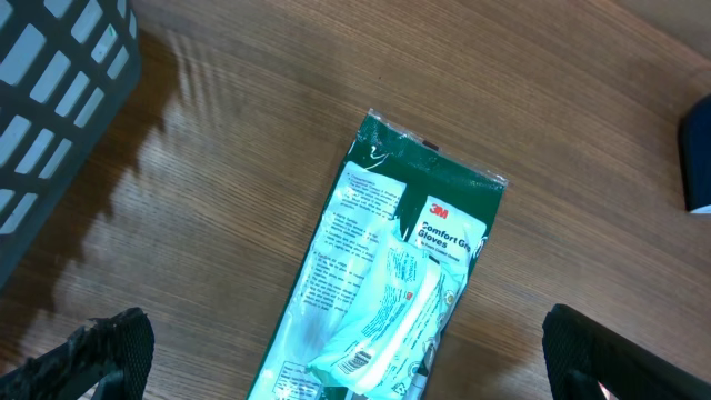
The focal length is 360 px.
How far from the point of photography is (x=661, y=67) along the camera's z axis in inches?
15.15

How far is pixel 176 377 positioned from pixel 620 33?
0.527 meters

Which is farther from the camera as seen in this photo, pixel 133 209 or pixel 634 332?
pixel 634 332

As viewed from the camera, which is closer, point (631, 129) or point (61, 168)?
point (61, 168)

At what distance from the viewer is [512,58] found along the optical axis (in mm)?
350

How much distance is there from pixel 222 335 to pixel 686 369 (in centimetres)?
42.5

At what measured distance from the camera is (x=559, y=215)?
336mm

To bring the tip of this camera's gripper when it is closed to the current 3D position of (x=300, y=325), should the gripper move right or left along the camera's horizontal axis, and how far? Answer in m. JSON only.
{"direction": "left", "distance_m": 0.039}

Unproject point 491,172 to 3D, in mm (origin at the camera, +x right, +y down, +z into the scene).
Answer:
(124, -26, 328)

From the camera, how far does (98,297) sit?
0.831 feet

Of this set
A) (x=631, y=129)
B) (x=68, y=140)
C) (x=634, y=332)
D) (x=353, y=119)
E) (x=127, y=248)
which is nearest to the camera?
(x=68, y=140)

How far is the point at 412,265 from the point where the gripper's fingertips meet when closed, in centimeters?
16.7

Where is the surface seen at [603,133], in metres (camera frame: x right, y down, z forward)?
(0.249, -0.067, 0.359)

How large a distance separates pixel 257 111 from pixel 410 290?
185mm

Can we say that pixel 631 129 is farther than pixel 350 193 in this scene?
Yes

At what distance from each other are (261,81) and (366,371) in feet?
0.777

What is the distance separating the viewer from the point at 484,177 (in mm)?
314

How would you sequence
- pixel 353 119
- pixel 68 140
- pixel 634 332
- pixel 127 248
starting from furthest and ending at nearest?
pixel 634 332
pixel 353 119
pixel 127 248
pixel 68 140

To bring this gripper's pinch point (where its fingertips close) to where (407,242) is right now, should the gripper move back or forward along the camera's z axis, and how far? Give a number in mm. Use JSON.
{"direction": "forward", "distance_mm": 168}

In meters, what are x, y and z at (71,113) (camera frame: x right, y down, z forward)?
(-0.164, -0.050, 0.206)

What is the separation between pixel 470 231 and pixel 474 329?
84mm

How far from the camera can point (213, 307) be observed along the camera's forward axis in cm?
26.7

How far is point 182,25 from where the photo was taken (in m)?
0.291

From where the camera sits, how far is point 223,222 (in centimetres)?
27.7

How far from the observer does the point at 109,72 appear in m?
0.223

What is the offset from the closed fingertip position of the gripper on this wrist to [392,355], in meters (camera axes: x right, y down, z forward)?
(0.026, 0.070, 0.147)

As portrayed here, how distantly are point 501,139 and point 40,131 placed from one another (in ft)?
1.104
